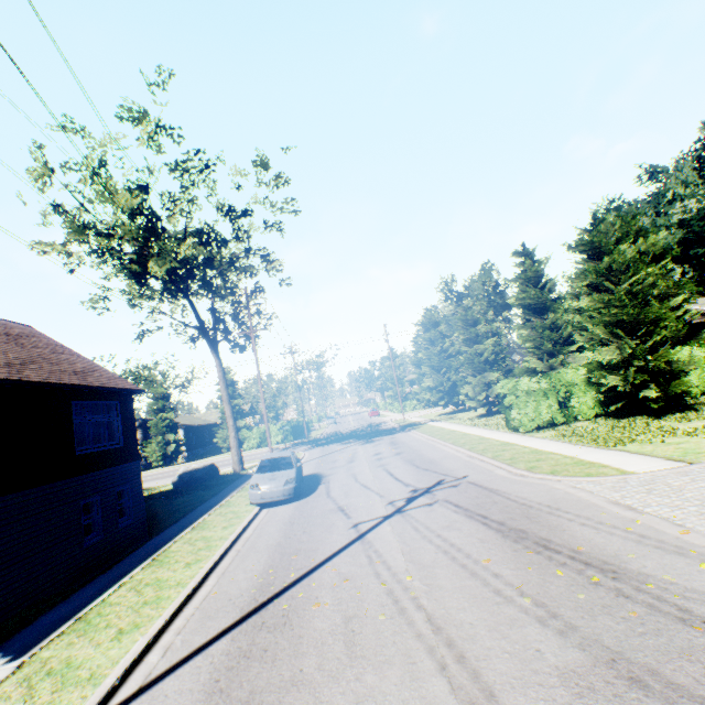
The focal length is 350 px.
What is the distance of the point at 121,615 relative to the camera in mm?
6730

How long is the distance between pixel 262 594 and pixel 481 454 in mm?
10705

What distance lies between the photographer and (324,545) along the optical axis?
8.45 meters

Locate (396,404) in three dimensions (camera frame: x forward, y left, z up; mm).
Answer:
(62000, -7653, -9203)

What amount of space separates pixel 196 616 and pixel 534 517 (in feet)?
23.0

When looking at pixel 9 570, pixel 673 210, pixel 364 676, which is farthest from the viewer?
pixel 673 210

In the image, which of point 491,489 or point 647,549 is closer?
point 647,549

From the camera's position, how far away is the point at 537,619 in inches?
179

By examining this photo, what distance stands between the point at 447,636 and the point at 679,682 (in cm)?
230

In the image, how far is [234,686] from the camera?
4.45 metres

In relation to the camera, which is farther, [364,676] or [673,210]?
[673,210]

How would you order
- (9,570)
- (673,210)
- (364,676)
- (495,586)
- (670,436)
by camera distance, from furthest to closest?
(673,210) > (670,436) > (9,570) > (495,586) > (364,676)

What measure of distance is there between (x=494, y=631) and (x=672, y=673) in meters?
1.74

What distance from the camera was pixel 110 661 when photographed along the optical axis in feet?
17.4

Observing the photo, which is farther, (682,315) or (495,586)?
(682,315)

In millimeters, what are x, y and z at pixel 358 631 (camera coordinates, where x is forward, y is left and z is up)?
(5027, -86, -3983)

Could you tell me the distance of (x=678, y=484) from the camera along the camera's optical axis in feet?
25.7

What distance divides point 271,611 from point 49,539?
10.3 meters

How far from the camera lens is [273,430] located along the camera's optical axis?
42.8 m

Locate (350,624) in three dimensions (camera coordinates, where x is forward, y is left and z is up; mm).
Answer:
(5242, 25, -4038)

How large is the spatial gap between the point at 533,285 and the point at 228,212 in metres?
21.8

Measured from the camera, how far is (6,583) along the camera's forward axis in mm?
9953

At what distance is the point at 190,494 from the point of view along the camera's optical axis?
1967 centimetres
